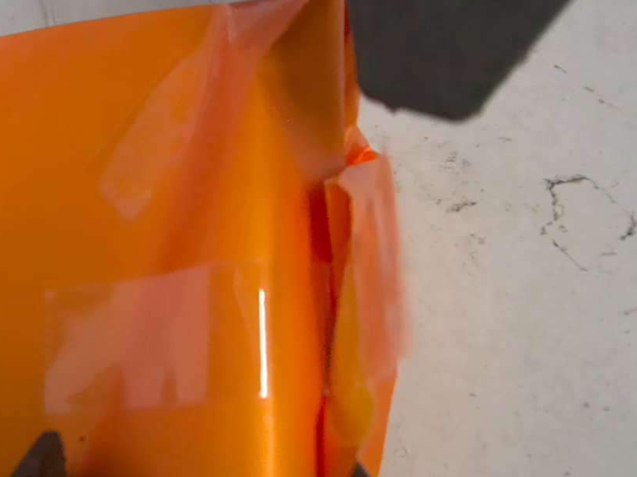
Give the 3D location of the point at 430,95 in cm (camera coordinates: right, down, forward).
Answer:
(1.4, -1.8, 7.3)

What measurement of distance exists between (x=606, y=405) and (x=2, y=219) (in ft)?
0.504

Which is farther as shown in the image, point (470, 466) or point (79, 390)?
point (470, 466)

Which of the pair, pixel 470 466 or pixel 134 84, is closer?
pixel 134 84

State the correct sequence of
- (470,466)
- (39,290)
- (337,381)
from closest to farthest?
1. (337,381)
2. (39,290)
3. (470,466)

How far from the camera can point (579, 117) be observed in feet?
0.577

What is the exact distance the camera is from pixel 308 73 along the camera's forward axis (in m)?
0.100

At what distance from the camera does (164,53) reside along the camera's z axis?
113mm

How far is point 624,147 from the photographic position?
17.2 cm

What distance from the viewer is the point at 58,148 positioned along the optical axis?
110 millimetres

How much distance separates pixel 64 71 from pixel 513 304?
13.5 centimetres

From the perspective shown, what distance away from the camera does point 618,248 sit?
0.165 metres

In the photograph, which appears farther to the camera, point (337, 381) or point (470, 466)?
point (470, 466)

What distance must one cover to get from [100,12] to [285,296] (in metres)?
0.204

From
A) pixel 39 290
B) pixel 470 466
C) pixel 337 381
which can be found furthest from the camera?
pixel 470 466

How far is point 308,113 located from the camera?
0.323 ft

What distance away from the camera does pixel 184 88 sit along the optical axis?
0.108 m

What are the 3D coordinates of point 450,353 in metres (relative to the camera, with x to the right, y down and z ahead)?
(0.034, 0.029, 0.165)

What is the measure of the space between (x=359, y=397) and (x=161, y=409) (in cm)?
3.0

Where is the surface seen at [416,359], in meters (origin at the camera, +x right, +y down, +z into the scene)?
(0.025, 0.031, 0.166)

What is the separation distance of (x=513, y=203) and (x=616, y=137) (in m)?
0.033

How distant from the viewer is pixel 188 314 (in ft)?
0.277

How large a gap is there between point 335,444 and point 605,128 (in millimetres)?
135
